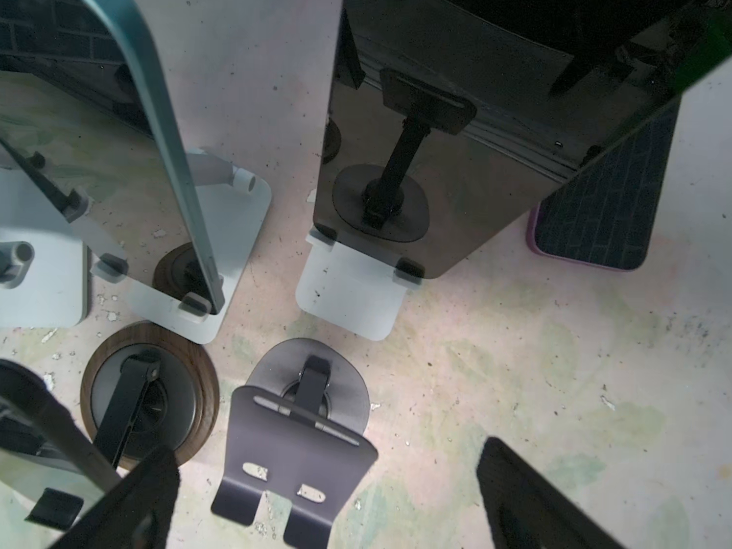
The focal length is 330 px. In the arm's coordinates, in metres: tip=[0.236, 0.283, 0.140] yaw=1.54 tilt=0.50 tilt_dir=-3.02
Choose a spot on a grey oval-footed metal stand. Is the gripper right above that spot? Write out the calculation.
Grey oval-footed metal stand: at (311, 458)
Where the gripper would land: (327, 418)
Offset right in the image ≈ -0.007 m
Offset up in the image ≈ -0.017 m
Image right, in the arm's axes = (cos(yaw), sin(yaw)) = (cos(1.54), sin(1.54)) = (0.031, 1.000)
Image up, in the arm's axes = (-sin(yaw), cos(yaw)) = (-1.000, 0.031)
Move = offset right × image right + offset up × image up = -0.007 × (0.031, 1.000) + (-0.017) × (-1.000, 0.031) = (0.017, -0.008) m
Goal = tip + move = (0.236, 0.283) + (0.017, -0.008) = (0.253, 0.275) m
Distance to move = √(0.017² + (-0.008)²) = 0.019 m
Lined up (within 0.02 m)? 0.019 < 0.02, so yes
